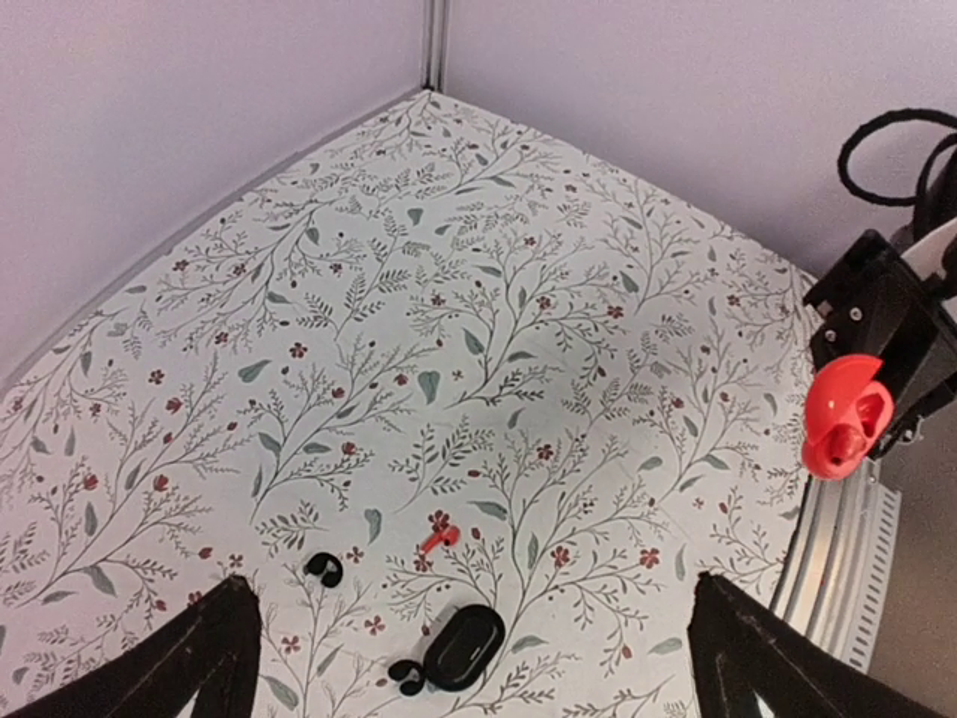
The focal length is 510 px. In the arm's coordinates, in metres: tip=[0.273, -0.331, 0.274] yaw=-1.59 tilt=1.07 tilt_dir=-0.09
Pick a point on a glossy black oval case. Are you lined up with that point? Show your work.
Glossy black oval case: at (470, 639)
Where the gripper would land, going straight down: (430, 653)
Error right in the picture ≈ 0.027 m
Error up in the picture ≈ 0.011 m
Picture right, in the arm's axes = (cos(yaw), sin(yaw)) = (cos(-1.59), sin(-1.59)) = (-0.019, -1.000)
Picture up, in the arm's axes = (-sin(yaw), cos(yaw)) = (1.000, -0.019)
Move = error right × picture right + error up × picture up = 0.027 × (-0.019, -1.000) + 0.011 × (1.000, -0.019) = (0.010, -0.027) m
Goal = tip + move = (0.273, -0.331) + (0.010, -0.027) = (0.283, -0.358) m
Length of the move = √(0.010² + (-0.027)²) = 0.029 m
Lined up (within 0.02 m)? 0.029 ≥ 0.02, so no
